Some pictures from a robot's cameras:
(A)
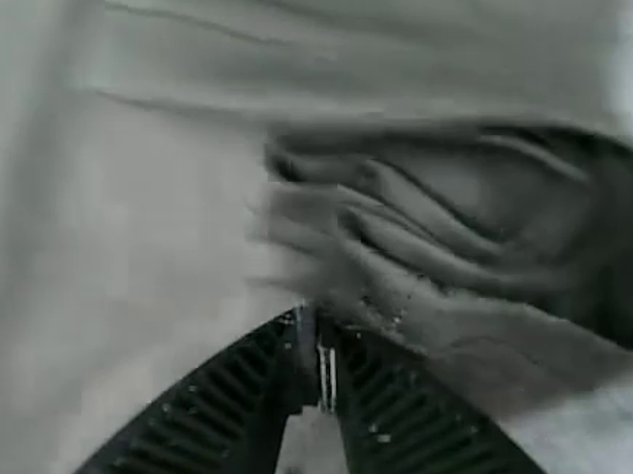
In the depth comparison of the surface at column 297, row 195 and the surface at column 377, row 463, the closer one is the surface at column 377, row 463.
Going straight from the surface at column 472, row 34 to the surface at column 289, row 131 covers 4.3 cm.
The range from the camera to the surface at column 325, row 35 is 13.9 cm.
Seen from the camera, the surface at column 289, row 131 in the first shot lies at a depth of 14.2 cm.
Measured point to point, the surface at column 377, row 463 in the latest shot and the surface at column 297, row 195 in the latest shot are 6.9 cm apart.
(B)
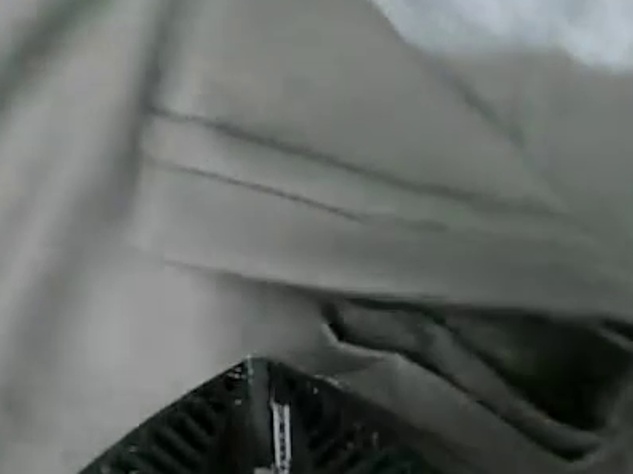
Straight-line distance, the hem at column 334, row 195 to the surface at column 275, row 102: 2.0 cm.
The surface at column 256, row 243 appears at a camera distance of 14.0 cm.
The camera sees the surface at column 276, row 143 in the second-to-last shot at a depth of 14.3 cm.
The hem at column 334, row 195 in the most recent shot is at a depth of 13.7 cm.
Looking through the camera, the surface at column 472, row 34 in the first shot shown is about 13.6 cm away.
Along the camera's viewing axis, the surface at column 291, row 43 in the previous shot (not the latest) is 13.9 cm out.
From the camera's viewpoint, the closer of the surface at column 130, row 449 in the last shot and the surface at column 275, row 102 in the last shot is the surface at column 130, row 449 in the last shot.
